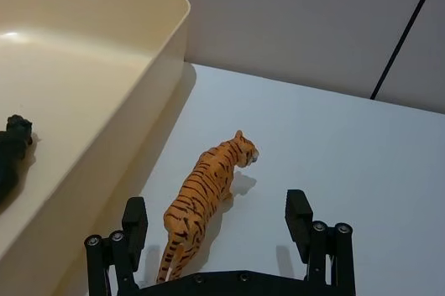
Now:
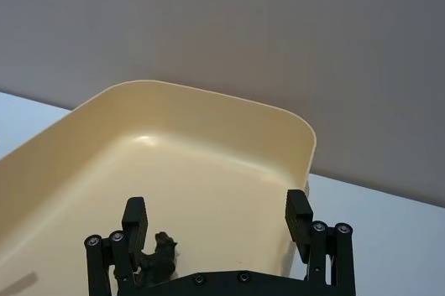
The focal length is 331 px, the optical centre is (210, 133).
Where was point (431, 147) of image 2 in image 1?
[309, 21]
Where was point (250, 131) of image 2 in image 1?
[127, 14]
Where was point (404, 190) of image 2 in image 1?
[289, 74]
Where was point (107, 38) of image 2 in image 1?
out of view
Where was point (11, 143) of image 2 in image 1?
out of view
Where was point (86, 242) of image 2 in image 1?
on the gripper
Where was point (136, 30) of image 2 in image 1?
out of view
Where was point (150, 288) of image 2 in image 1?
on the gripper
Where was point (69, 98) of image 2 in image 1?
out of view
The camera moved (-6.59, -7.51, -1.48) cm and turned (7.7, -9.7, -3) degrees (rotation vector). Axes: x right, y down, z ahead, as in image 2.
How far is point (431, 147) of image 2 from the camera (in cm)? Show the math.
In image 1: (309, 21)
Lens distortion: small
With the camera's turn undone = (309, 21) rotated by (-7.7, 9.7, 3) degrees = (374, 70)
Parallax in y = 70 - 147 = -77 px
Pixels from centre = 70 - 133 = -63 px
Depth = (focal length * move down - pixels from centre * move ahead) / parallax = (331 * (-7.51) - (-63) * (-1.48)) / (-77) = (-2485.81 - 93.24) / (-77) = -2579.05 / (-77) = 33.5 cm
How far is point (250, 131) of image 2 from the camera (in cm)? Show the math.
In image 1: (127, 14)
Lens distortion: small
With the camera's turn undone = (127, 14) rotated by (-7.7, 9.7, 3) degrees = (191, 62)
Parallax in y = 62 - 131 = -69 px
Pixels from centre = 62 - 133 = -71 px
Depth = (focal length * move down - pixels from centre * move ahead) / parallax = (331 * (-7.51) - (-71) * (-1.48)) / (-69) = (-2485.81 - 105.08) / (-69) = -2590.89 / (-69) = 37.5 cm
